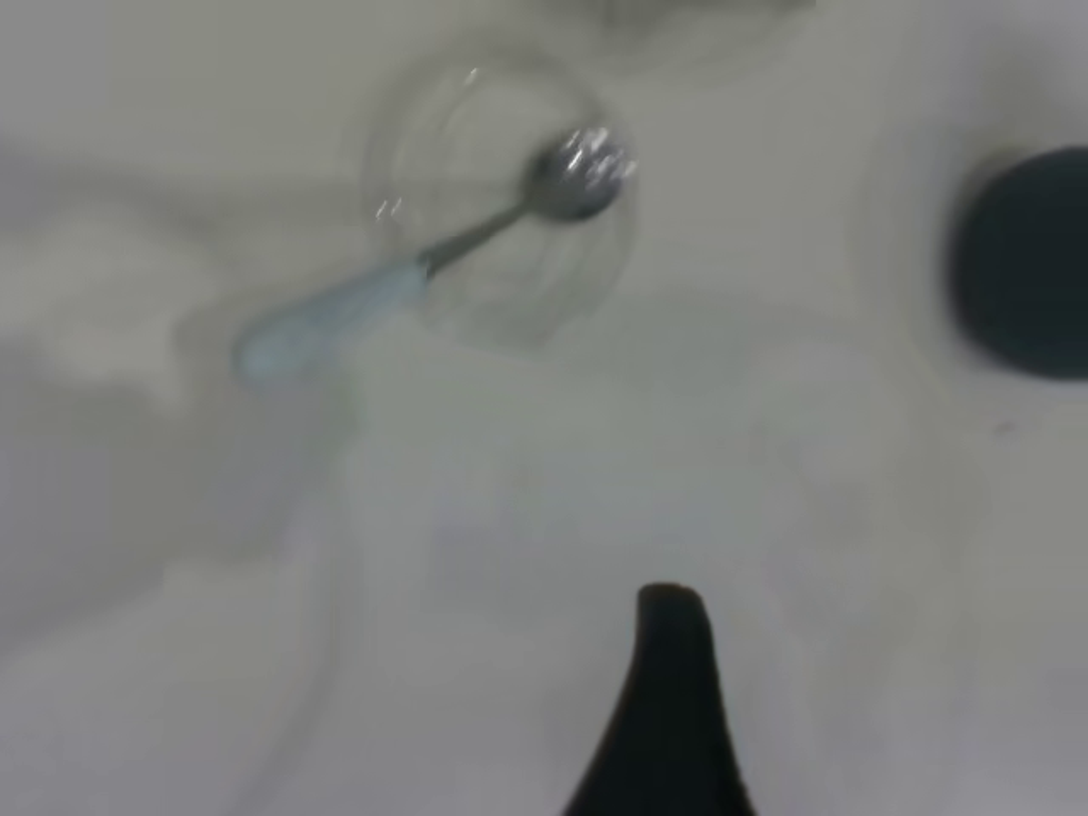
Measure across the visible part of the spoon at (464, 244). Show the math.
Real size ≈ 14.9 cm
Endpoints: (241, 379), (626, 148)
Size in pixels = √((626 - 241)² + (379 - 148)²) = 449 px
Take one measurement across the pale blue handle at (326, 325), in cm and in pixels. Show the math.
Real size ≈ 6.3 cm
Endpoints: (234, 366), (426, 282)
Size in pixels = √((426 - 234)² + (366 - 282)²) = 210 px
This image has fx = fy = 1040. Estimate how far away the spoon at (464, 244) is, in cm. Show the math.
Distance = focal length × real size / size in pixels = 1040 × 14.9 / 449 = 34.5 cm
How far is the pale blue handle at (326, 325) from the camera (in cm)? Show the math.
Distance = focal length × real size / size in pixels = 1040 × 6.3 / 210 = 31.2 cm
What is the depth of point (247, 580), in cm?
30.5
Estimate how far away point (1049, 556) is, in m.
0.493
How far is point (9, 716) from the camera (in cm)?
27.7
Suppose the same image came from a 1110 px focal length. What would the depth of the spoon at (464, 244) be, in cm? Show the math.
Distance = focal length × real size / size in pixels = 1110 × 14.9 / 449 = 36.8 cm
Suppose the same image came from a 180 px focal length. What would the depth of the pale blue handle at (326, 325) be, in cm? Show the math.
Distance = focal length × real size / size in pixels = 180 × 6.3 / 210 = 5.4 cm
